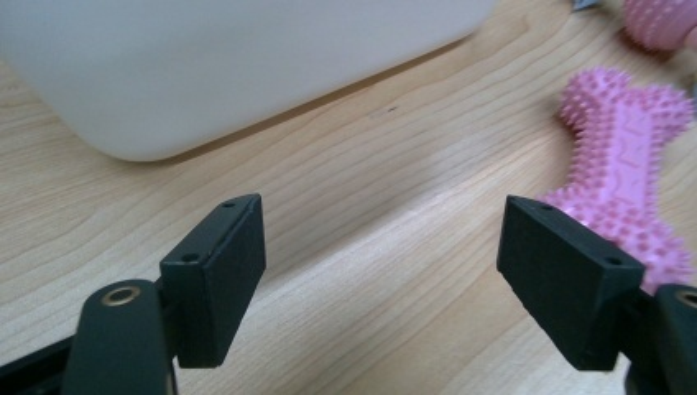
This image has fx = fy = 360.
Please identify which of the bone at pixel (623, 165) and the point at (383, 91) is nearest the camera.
The bone at pixel (623, 165)

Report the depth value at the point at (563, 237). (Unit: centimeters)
Roughly 7.6 centimeters

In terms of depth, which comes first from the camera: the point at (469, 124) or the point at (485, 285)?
The point at (485, 285)

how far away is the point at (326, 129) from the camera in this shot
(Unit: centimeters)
Roughly 18.9 centimeters

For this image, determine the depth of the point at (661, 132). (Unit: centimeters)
Roughly 16.5 centimeters

